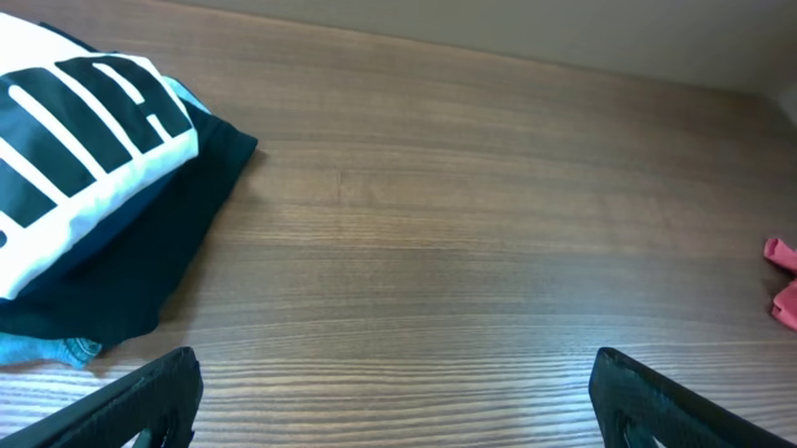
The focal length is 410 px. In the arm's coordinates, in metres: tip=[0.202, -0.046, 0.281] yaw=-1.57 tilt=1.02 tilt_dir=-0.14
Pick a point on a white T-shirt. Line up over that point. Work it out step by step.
White T-shirt: pixel (75, 148)
Where the gripper would land: (315, 440)
Gap right in the picture ≈ -0.183 m
Gap up in the picture ≈ 0.154 m
Picture right, in the arm's axes = (cos(yaw), sin(yaw)) = (cos(-1.57), sin(-1.57)) = (0.001, -1.000)
Picture up, in the arm's axes = (-sin(yaw), cos(yaw)) = (1.000, 0.001)
Move = gap right × picture right + gap up × picture up = -0.183 × (0.001, -1.000) + 0.154 × (1.000, 0.001) = (0.154, 0.183) m
New position = tip + move = (0.202, -0.046) + (0.154, 0.183) = (0.356, 0.137) m
Distance to move = √(0.154² + 0.183²) = 0.239 m
Lined up before moving (within 0.02 m)? 0.239 ≥ 0.02, so no
